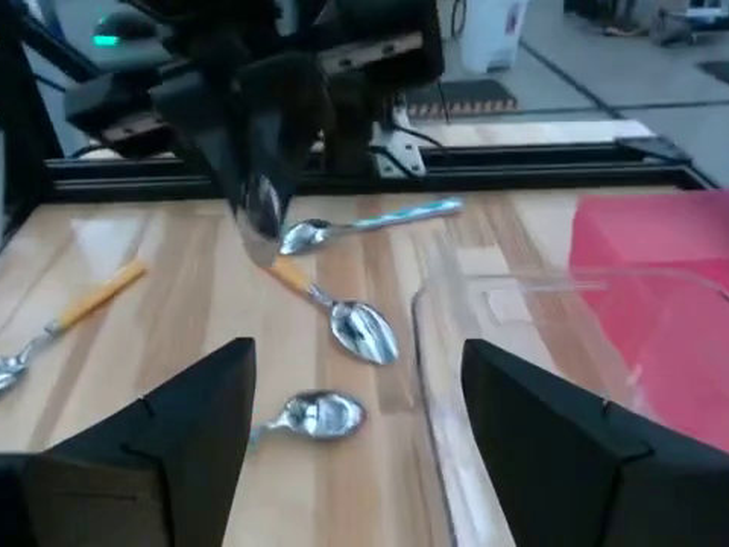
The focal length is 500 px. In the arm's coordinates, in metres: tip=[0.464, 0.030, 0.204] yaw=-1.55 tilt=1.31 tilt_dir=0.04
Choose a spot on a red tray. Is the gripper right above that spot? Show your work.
Red tray: pixel (688, 289)
Spot straight below the gripper: below the image
Gap right in the image: about 0.296 m
Gap up in the image: about 0.254 m
Image right, in the arm's axes = (cos(yaw), sin(yaw)) = (cos(-1.55), sin(-1.55)) = (0.021, -1.000)
Image up, in the arm's axes = (-sin(yaw), cos(yaw)) = (1.000, 0.021)
Move = gap right * image right + gap up * image up = 0.296 * (0.021, -1.000) + 0.254 * (1.000, 0.021) = (0.260, -0.291) m
Target = tip + move = (0.464, 0.030) + (0.260, -0.291) = (0.724, -0.261) m
Distance to move = sqrt(0.260^2 + (-0.291)^2) = 0.390 m
Lined up (within 0.02 m)? 0.390 >= 0.02, so no
